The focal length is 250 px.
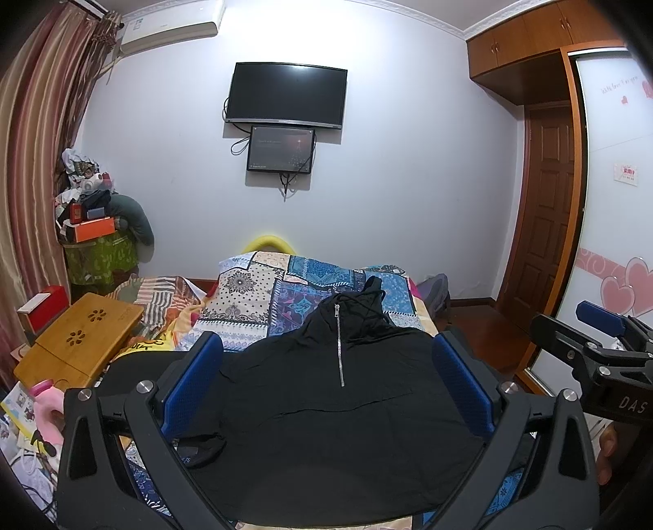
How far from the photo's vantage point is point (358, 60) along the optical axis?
128.8 centimetres

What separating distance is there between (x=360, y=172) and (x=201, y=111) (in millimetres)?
1141

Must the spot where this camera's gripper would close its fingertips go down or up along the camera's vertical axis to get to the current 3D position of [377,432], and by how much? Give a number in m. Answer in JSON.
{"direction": "down", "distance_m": 0.223}

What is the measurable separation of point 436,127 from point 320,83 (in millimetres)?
897

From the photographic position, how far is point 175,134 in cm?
126.5

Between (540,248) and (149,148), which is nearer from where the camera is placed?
(149,148)

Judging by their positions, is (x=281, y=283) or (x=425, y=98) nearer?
(x=281, y=283)

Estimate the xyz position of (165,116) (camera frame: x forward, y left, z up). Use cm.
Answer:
(120.2, 108.1, 98.0)

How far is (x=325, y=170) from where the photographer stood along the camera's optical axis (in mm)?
1527

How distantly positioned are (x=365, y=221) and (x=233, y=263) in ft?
3.532

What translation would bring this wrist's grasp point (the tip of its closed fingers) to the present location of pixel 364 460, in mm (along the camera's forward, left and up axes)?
(130, -52, -234)

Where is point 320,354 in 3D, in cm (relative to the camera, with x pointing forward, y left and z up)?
(53.1, 1.4, -20.1)

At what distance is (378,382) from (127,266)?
5.498ft

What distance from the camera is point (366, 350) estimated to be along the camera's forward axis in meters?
0.527

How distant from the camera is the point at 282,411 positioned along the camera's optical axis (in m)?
0.378

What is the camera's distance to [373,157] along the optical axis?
1.546 metres

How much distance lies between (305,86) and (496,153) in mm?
1663

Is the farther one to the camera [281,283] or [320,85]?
[320,85]

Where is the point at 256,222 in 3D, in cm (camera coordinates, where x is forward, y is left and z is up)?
(156.3, 45.4, 26.2)

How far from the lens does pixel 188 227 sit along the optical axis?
4.874ft

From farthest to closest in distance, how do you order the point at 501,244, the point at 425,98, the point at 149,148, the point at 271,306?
the point at 501,244, the point at 425,98, the point at 149,148, the point at 271,306

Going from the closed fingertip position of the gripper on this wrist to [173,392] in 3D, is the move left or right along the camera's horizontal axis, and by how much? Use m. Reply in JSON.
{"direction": "left", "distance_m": 0.057}

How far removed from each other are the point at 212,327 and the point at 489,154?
227.7 centimetres

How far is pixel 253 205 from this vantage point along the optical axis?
1.525 metres

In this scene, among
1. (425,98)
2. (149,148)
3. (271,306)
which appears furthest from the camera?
(425,98)

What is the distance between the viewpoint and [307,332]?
57.4cm

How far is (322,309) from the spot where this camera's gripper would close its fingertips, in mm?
467
